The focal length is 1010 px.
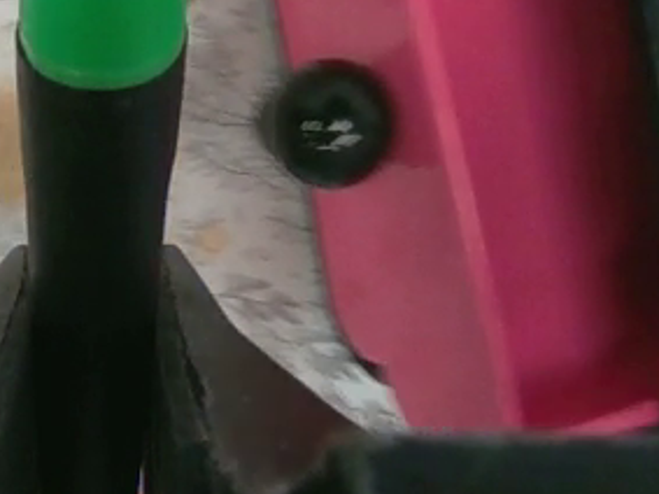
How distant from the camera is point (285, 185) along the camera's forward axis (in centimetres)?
40.2

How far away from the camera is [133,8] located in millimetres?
87

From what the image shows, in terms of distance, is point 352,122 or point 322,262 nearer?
point 352,122

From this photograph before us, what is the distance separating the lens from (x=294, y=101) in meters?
0.230

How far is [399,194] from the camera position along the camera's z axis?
245 millimetres

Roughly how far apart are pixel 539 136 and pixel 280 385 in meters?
0.194

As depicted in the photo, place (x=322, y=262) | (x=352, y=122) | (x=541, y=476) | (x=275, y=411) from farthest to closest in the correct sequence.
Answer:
(x=322, y=262)
(x=352, y=122)
(x=275, y=411)
(x=541, y=476)

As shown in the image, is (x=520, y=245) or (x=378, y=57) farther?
(x=520, y=245)

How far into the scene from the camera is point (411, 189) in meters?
0.239

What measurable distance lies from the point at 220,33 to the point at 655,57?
0.190 meters

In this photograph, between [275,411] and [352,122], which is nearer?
[275,411]

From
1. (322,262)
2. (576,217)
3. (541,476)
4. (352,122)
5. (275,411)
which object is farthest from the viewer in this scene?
(322,262)

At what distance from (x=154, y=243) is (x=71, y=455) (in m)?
0.031

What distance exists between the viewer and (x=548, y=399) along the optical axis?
0.275m

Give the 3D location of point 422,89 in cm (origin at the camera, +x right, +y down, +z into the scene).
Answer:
(1.9, -3.4, 22.5)

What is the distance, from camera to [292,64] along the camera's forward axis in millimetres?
393

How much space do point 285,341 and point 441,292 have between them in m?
0.170

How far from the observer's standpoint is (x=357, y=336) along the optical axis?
0.379 meters

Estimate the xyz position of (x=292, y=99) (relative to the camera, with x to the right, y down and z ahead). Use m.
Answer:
(-0.009, -0.033, 0.230)

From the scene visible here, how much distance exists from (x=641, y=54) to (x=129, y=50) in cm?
17.7

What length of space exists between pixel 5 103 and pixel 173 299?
0.261 metres

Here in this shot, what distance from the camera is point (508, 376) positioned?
0.760 feet

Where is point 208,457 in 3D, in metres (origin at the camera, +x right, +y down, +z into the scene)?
(-0.009, 0.015, 0.073)
